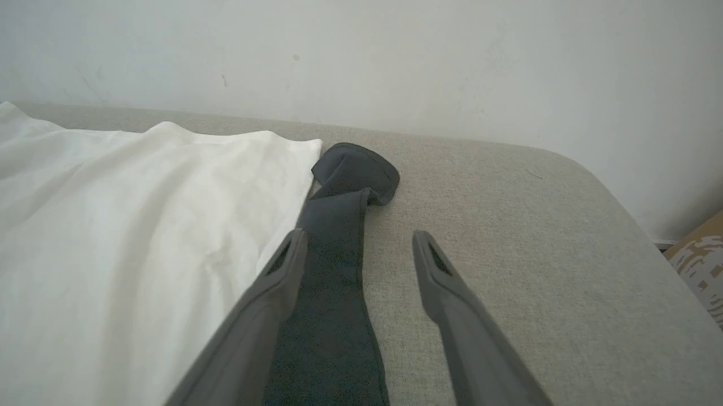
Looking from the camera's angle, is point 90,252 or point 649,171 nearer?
point 90,252

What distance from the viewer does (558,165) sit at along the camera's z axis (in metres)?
0.370

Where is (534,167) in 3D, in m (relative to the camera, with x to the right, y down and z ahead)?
(0.225, -0.044, 0.353)

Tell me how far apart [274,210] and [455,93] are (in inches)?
14.93

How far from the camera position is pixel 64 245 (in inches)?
7.37

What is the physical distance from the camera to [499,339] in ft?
0.212

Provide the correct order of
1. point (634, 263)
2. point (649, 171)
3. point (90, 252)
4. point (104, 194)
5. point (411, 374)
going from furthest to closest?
point (649, 171)
point (634, 263)
point (104, 194)
point (90, 252)
point (411, 374)

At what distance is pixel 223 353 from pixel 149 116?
0.408 meters

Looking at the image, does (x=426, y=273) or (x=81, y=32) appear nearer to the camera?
(x=426, y=273)

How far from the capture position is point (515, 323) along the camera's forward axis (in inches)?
7.41

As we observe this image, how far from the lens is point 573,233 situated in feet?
0.864

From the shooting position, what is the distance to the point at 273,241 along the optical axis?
20.7 cm

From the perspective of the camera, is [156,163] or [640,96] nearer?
[156,163]

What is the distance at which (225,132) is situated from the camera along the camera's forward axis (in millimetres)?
334

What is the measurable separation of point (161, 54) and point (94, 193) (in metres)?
0.335

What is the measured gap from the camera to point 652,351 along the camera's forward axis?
0.610 feet

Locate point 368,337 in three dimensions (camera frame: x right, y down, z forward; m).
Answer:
(0.006, 0.081, 0.166)

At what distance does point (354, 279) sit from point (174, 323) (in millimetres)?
109

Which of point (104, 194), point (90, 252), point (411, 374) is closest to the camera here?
point (411, 374)

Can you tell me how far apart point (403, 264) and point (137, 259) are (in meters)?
0.186

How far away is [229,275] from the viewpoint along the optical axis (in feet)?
0.605

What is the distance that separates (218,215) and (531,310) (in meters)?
0.245

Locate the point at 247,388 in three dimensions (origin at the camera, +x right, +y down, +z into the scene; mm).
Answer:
(-25, 42, 61)
